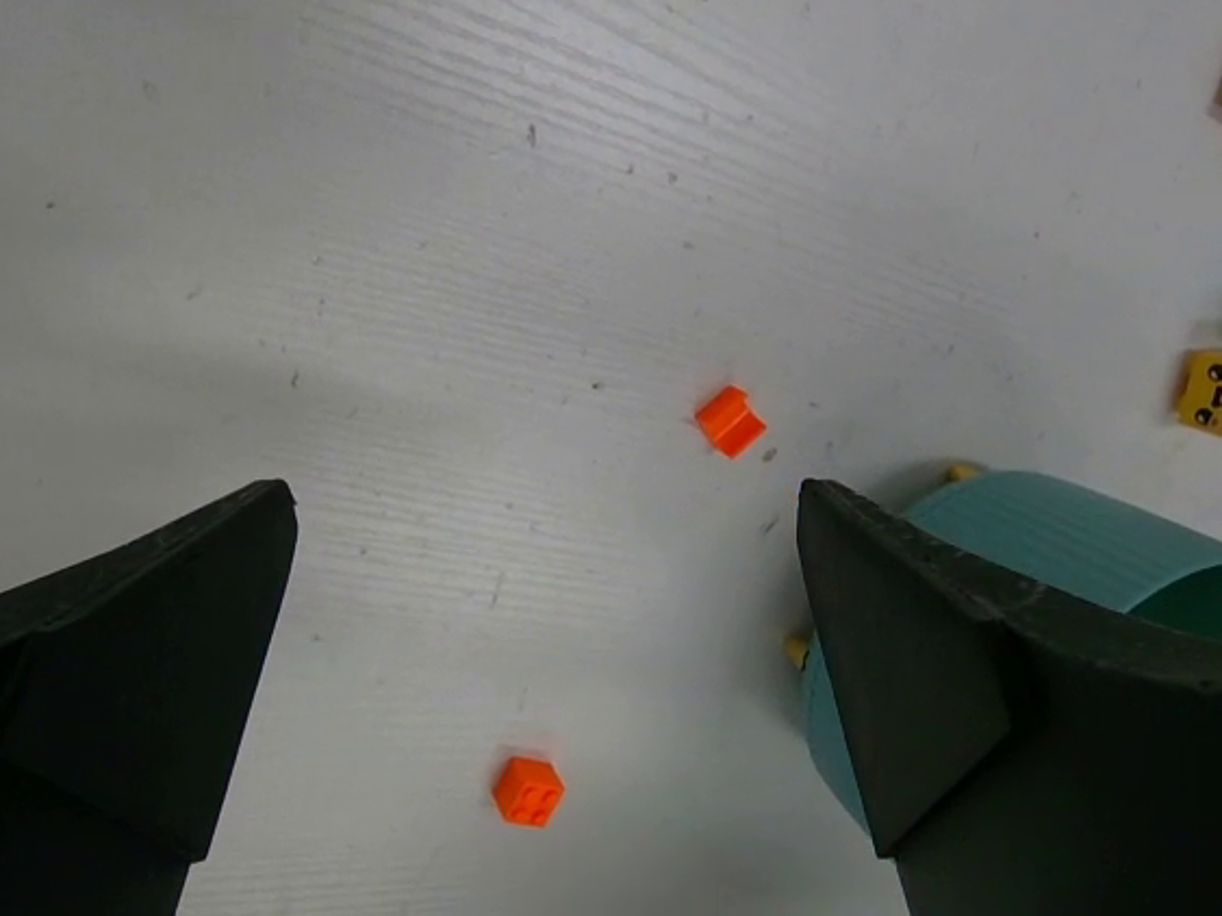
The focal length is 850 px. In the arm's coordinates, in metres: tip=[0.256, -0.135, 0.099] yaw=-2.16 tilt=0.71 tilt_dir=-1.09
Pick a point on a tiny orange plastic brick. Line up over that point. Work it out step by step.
Tiny orange plastic brick: at (530, 791)
Going straight down, the gripper lands at: (422, 383)
Error right in the image ≈ 0.025 m
Error up in the image ≈ -0.137 m
Image right, in the arm's axes = (cos(yaw), sin(yaw)) = (cos(-2.16), sin(-2.16)) = (-0.556, -0.831)
Image up, in the arm's axes = (-sin(yaw), cos(yaw)) = (0.831, -0.556)
Move = error right * image right + error up * image up = 0.025 * (-0.556, -0.831) + (-0.137) * (0.831, -0.556) = (-0.128, 0.055) m
Target = tip + move = (0.256, -0.135) + (-0.128, 0.055) = (0.128, -0.080) m
Distance to move = sqrt((-0.128)^2 + 0.055^2) = 0.139 m
Lined up before moving (within 0.02 m)? 0.139 >= 0.02, so no
